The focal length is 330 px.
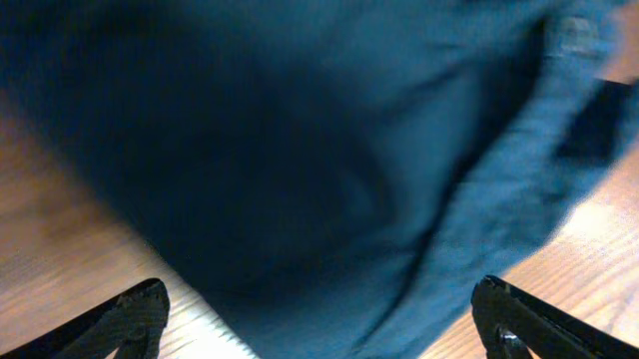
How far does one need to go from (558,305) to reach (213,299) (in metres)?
0.208

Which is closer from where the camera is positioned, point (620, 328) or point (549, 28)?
point (549, 28)

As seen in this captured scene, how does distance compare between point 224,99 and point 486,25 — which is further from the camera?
point 486,25

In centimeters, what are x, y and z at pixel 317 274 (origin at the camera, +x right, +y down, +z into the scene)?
(-0.3, 4.2, 14.4)

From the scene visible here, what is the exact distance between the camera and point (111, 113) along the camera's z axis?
12.2cm

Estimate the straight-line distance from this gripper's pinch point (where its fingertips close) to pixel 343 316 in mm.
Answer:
58

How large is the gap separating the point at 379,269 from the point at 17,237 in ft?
0.471

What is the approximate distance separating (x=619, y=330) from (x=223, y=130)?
288 mm

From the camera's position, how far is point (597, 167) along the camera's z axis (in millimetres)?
187

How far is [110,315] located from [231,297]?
0.069 metres

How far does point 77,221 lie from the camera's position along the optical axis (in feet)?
0.396

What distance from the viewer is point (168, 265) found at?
13.1cm

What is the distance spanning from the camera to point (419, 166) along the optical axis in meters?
0.162

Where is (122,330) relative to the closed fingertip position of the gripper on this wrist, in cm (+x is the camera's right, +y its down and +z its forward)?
(-4.5, 0.1, -2.1)

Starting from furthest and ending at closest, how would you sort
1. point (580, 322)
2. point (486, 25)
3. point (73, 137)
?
point (486, 25) > point (73, 137) > point (580, 322)

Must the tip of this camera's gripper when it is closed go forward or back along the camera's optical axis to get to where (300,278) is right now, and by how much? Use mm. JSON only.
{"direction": "forward", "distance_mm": 46}

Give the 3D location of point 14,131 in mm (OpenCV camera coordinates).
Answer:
(-109, -17, 114)

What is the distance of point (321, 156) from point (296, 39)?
0.172ft

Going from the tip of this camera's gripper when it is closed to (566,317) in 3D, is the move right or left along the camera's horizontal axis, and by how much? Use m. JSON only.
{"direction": "right", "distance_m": 0.054}

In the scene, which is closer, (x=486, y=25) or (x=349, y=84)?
(x=349, y=84)

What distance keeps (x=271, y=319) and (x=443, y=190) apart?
104 mm

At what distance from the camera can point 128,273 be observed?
127 mm

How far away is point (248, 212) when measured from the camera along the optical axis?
13.7 cm

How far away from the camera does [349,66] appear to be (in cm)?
15.2

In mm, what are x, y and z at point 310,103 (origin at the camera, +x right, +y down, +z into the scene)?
(-6, -35, 146)

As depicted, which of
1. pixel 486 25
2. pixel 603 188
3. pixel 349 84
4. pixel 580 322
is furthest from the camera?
pixel 603 188

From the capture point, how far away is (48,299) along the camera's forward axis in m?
0.119
